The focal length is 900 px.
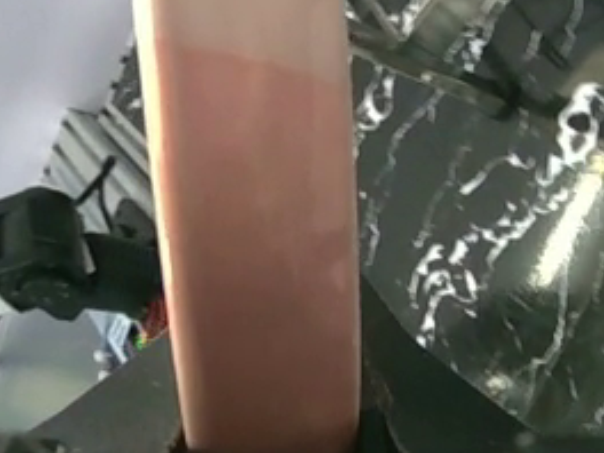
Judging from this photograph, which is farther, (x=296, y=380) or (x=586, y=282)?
(x=586, y=282)

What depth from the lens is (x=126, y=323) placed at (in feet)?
2.587

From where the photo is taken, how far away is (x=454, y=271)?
50.9cm

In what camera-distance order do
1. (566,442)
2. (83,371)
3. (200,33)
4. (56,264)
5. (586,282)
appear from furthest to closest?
(83,371) → (56,264) → (586,282) → (200,33) → (566,442)

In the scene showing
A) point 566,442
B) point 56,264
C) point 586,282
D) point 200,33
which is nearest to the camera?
point 566,442

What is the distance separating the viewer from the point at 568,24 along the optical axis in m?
0.474

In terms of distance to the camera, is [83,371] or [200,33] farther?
[83,371]

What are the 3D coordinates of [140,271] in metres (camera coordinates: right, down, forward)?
(-0.130, 0.035, 0.728)

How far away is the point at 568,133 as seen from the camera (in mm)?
463

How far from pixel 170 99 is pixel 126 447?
0.031m

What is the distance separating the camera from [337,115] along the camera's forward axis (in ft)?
0.219

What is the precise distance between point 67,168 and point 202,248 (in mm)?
928

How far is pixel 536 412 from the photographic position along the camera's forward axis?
451 millimetres

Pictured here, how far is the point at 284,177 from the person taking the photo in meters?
0.066

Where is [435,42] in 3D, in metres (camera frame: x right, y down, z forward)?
(0.068, -0.094, 0.450)

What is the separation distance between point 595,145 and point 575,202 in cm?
3.1

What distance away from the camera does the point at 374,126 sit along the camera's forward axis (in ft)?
1.915

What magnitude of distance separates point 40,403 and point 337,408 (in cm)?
88.0

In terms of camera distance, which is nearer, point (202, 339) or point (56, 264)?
point (202, 339)

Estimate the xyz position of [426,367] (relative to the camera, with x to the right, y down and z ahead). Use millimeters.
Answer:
(13, 15, 97)

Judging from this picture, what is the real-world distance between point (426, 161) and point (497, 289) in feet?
0.319

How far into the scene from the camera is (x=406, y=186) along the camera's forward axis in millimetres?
551

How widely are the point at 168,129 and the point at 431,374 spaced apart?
0.045 meters
